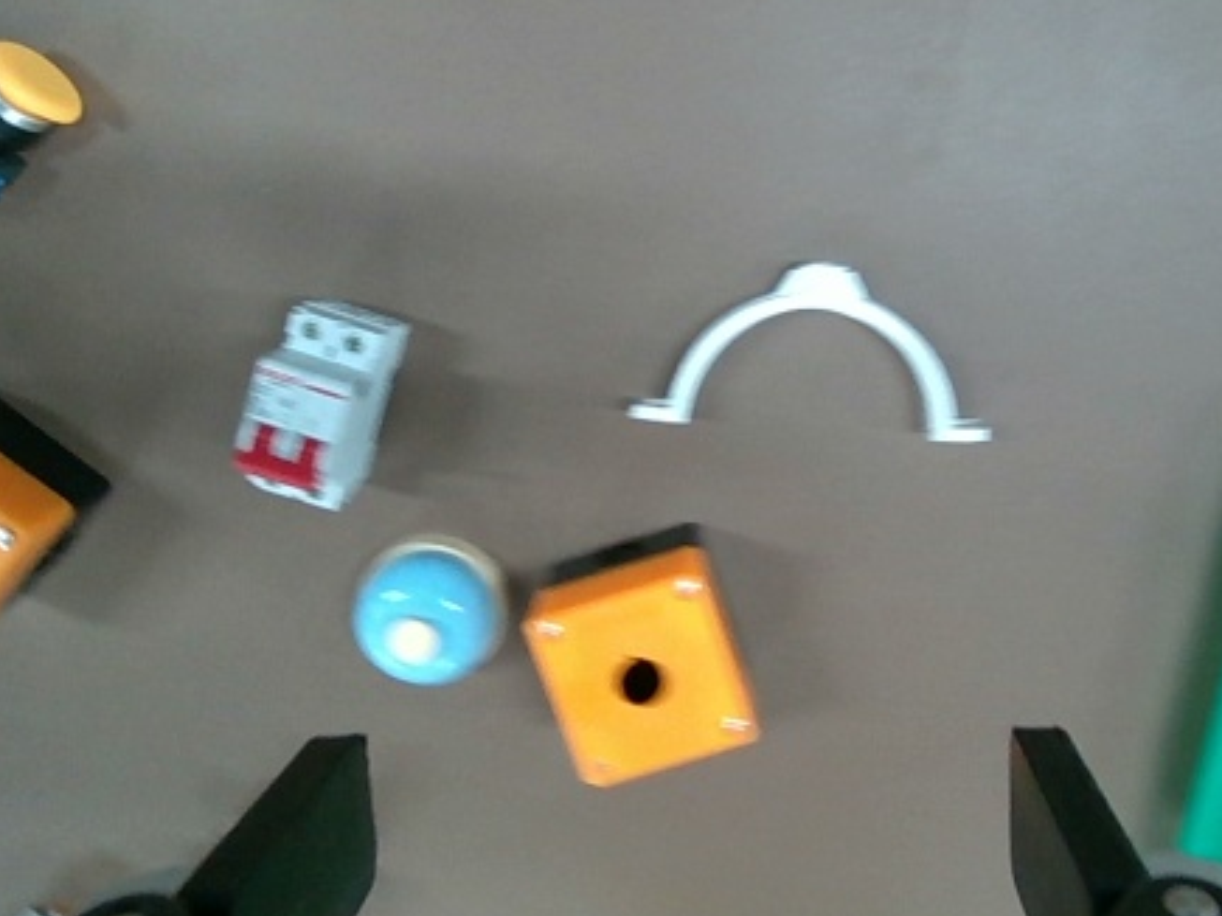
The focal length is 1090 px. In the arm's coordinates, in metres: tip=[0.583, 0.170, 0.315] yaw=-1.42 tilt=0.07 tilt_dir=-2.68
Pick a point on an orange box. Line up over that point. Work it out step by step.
Orange box: at (641, 664)
Spot straight below the gripper: (715, 360)
Offset right in the image ≈ -0.032 m
Offset up in the image ≈ -0.119 m
Image right, in the arm's axes = (cos(yaw), sin(yaw)) = (cos(-1.42), sin(-1.42)) = (0.150, -0.989)
Image up, in the arm's axes = (-sin(yaw), cos(yaw)) = (0.989, 0.150)
Move = offset right × image right + offset up × image up = -0.032 × (0.150, -0.989) + (-0.119) × (0.989, 0.150) = (-0.122, 0.014) m
New position = tip + move = (0.583, 0.170) + (-0.122, 0.014) = (0.461, 0.184) m
Length of the move = √((-0.122)² + 0.014²) = 0.123 m
Lined up already (within 0.02 m)? 0.123 ≥ 0.02, so no
